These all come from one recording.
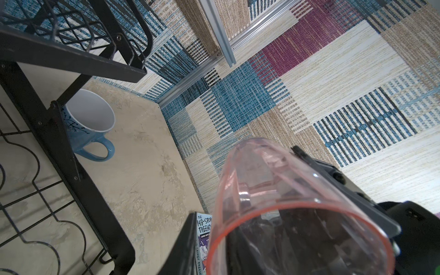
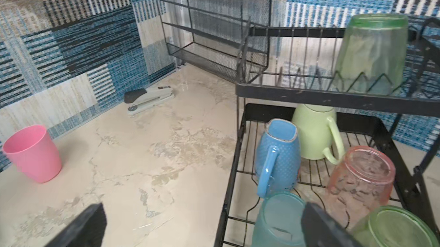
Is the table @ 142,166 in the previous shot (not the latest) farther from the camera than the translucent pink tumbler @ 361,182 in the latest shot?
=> yes
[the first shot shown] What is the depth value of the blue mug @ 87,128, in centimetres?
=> 24.1 centimetres
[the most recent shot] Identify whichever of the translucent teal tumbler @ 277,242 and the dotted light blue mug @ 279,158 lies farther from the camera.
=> the dotted light blue mug
